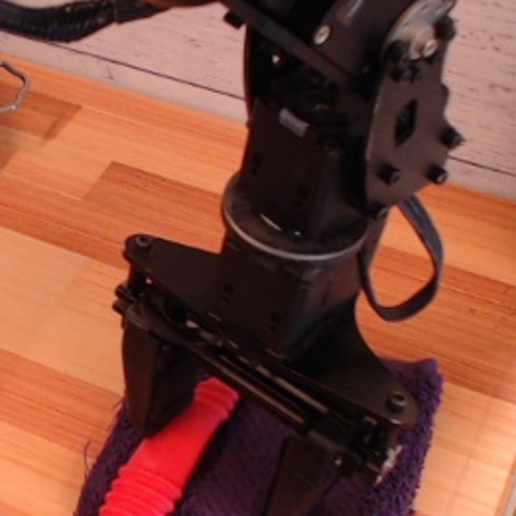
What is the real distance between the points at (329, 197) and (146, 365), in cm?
10.1
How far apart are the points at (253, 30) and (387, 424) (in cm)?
11.6
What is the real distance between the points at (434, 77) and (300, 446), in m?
0.119
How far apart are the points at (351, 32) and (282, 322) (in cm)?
10.3
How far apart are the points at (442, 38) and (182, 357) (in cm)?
15.5
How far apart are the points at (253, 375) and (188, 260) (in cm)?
4.0
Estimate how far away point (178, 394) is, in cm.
40.8
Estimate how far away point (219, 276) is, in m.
0.341
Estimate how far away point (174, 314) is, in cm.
37.8
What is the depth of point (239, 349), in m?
0.347
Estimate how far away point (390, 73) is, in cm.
26.6
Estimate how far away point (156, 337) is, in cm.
37.1
